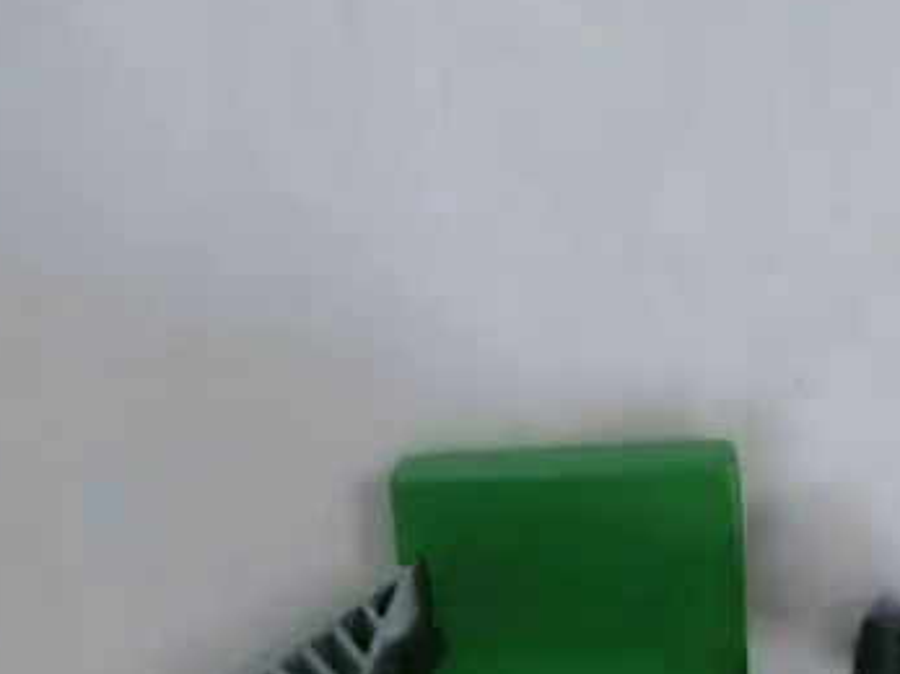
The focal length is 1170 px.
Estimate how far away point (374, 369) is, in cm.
12.2
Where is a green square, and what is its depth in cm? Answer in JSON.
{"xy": [587, 566], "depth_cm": 11.6}
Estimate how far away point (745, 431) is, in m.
0.122
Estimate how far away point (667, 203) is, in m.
0.117
